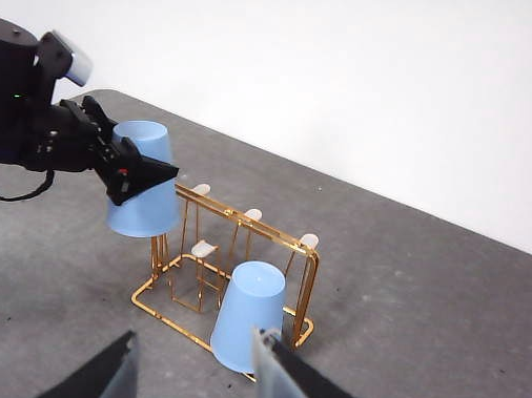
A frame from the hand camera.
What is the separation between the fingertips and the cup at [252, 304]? The Euclidean distance from the gripper fingertips to the cup at [252, 304] is 34.8 centimeters.
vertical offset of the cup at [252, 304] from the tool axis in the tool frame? In the end effector's frame, the vertical correction needed to align with the cup at [252, 304] is 15.1 centimeters down.
